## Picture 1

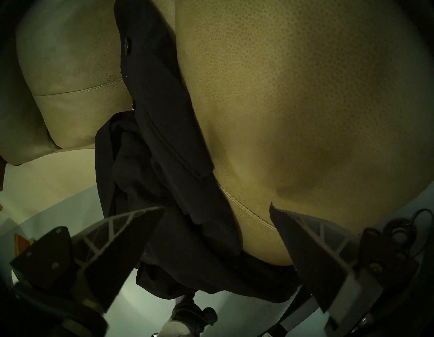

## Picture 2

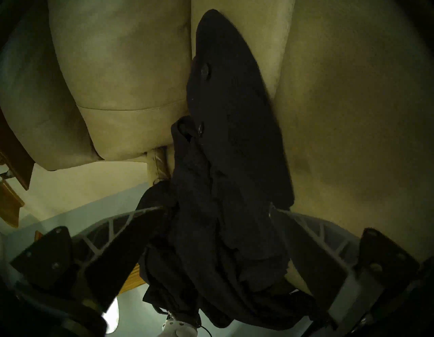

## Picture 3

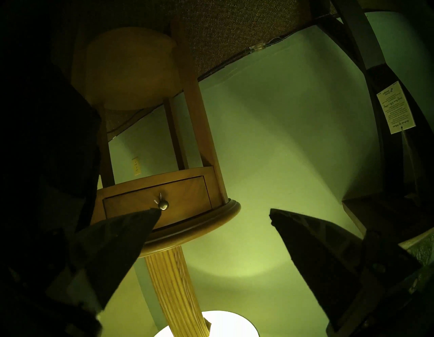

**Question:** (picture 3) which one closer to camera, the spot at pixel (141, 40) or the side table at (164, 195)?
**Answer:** the side table at (164, 195)

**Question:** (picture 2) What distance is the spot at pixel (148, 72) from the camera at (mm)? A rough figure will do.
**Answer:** around 354 millimetres

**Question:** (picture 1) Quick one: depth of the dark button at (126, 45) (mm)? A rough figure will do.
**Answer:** around 193 millimetres

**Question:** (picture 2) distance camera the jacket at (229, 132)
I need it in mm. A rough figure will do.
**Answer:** around 196 millimetres

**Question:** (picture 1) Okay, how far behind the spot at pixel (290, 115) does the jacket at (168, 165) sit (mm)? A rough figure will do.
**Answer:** around 97 millimetres

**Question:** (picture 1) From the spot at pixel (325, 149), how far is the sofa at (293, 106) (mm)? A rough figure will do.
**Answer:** around 30 millimetres

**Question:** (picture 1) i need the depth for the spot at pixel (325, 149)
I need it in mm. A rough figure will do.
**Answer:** around 87 millimetres

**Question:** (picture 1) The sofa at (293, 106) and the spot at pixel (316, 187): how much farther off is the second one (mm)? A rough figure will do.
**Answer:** around 23 millimetres

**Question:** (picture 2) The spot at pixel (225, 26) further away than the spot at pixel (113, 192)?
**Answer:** nope

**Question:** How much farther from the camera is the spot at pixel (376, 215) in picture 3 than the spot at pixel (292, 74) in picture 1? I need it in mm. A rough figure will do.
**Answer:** 265 millimetres

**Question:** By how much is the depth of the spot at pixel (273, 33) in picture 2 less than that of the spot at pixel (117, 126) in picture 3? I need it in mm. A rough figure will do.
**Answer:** 891 millimetres

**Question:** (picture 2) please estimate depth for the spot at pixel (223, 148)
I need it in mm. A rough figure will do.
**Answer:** around 215 millimetres

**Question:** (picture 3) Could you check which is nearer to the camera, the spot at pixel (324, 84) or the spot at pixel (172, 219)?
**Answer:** the spot at pixel (172, 219)

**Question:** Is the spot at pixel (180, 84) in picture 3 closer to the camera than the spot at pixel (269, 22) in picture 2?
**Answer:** nope

